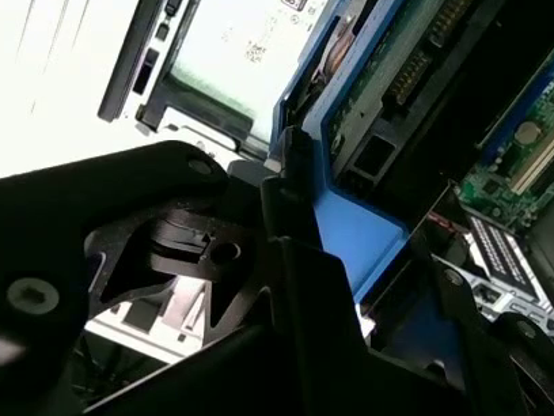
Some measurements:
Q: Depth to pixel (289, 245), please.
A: ~9.5 centimeters.
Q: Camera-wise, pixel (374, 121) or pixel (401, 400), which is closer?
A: Pixel (401, 400).
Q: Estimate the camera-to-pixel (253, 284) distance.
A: ~10.0 centimeters.
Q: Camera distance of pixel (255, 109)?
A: ~30.6 centimeters.
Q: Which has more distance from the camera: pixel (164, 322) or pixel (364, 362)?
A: Pixel (164, 322).
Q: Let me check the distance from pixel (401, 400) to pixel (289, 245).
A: ~3.2 centimeters.
